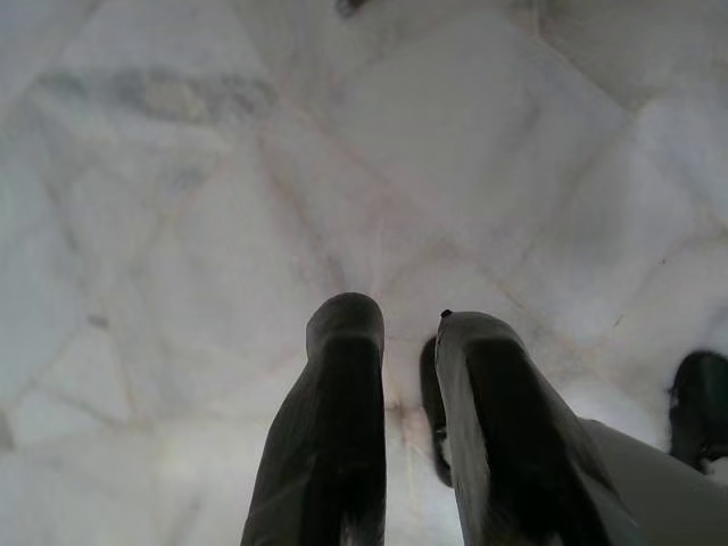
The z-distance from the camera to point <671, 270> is 60.3cm.
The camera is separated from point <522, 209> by 62.6cm.
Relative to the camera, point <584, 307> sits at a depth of 61.2cm.
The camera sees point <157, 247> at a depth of 69.0cm.
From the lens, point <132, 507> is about 68.4cm away.
